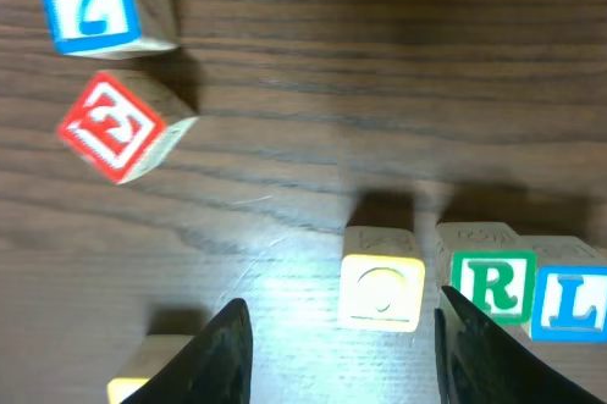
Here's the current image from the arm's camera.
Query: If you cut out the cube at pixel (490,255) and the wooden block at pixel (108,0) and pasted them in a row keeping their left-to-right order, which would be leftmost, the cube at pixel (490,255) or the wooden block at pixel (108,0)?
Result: the wooden block
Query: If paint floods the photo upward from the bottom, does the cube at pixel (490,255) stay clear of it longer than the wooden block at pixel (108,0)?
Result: no
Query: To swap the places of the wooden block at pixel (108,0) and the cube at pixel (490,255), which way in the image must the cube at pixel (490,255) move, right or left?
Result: left
